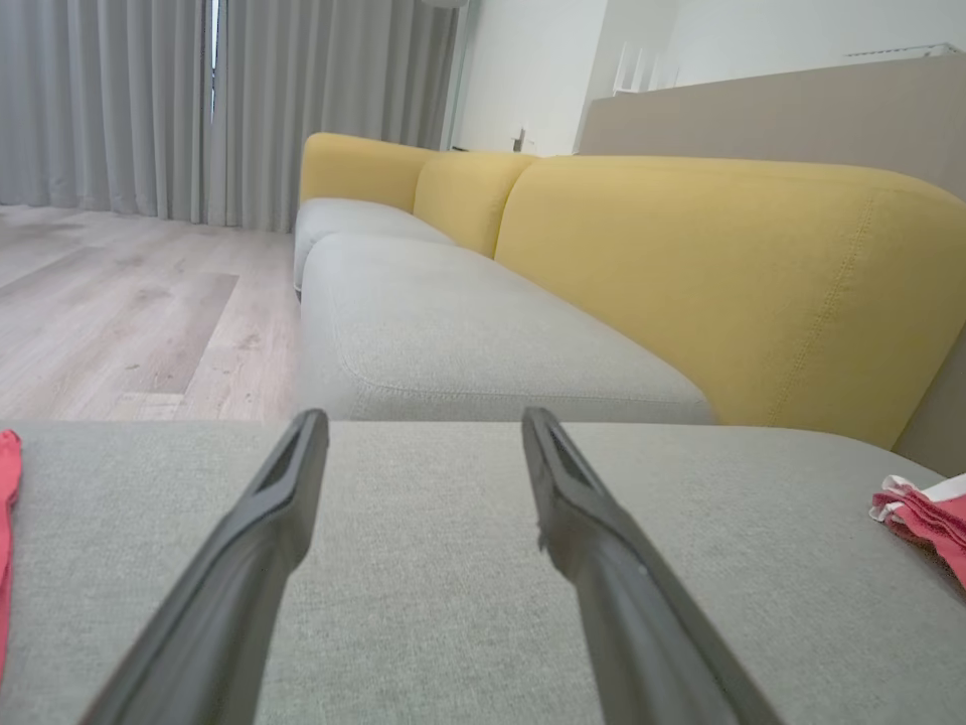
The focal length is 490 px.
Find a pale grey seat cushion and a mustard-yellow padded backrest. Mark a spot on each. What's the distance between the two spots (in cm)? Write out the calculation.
Pale grey seat cushion: at (442, 340), depth ≈ 66.2 cm
Mustard-yellow padded backrest: at (786, 273), depth ≈ 66.7 cm
Offset in the image plane ≈ 48.5 cm
Depth offset = 66.7 - 66.2 = 0.5 cm
Total distance = sqrt(offset in the image plane^2 + depth offset^2) = sqrt(48.5^2 + 0.5^2) = 48.5 cm
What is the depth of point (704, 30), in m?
1.544
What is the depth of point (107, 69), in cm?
280.0
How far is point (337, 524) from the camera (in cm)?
26.9
